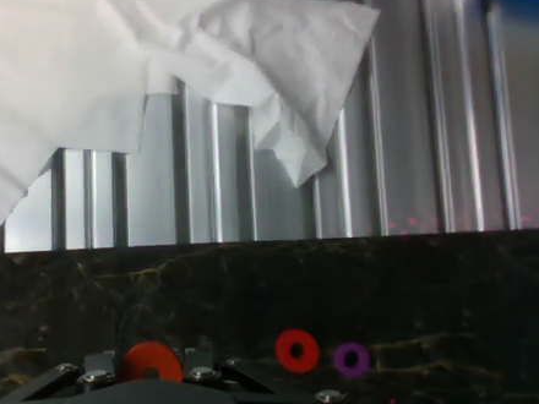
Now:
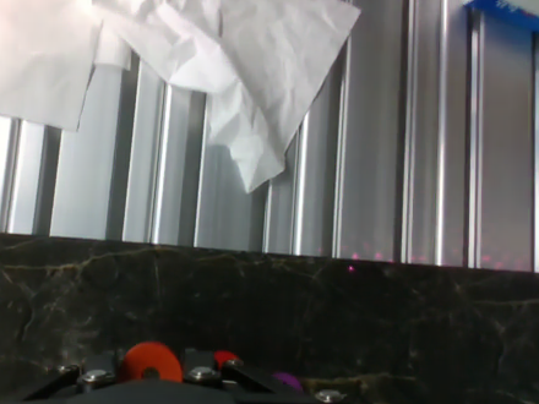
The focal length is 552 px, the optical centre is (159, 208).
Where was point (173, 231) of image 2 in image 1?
[234, 229]
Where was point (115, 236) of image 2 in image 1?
[184, 240]
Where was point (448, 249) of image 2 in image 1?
[489, 214]
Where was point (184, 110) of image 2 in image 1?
[230, 123]
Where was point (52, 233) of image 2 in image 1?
[130, 243]
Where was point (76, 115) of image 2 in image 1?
[137, 140]
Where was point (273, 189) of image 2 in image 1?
[319, 180]
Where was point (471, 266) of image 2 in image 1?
[512, 228]
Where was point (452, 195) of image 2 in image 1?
[486, 164]
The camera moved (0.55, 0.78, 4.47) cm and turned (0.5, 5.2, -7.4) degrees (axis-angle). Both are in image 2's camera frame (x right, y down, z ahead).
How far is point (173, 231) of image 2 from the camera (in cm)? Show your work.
In image 1: (234, 229)
Lens distortion: small
Without the rotation = (234, 229) rotated by (-0.5, -5.2, 7.4) degrees = (180, 240)
Disparity in y = 240 - 231 = 9 px, too small to triangulate
Estimated depth ≈ 30.3 cm
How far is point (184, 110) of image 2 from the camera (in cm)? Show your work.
In image 1: (230, 123)
Lens distortion: small
Without the rotation = (230, 123) rotated by (-0.5, -5.2, 7.4) degrees = (190, 135)
Disparity in y = 135 - 110 = 25 px
Pixels from centre = 135 - 208 = -73 px
Depth = (focal length · move down - pixels from centre · move ahead) / disparity = (552 · 0.78 - (-73) · 4.47) / 25 = (430.56 - (-326.31)) / 25 = 756.87 / 25 = 30.3 cm
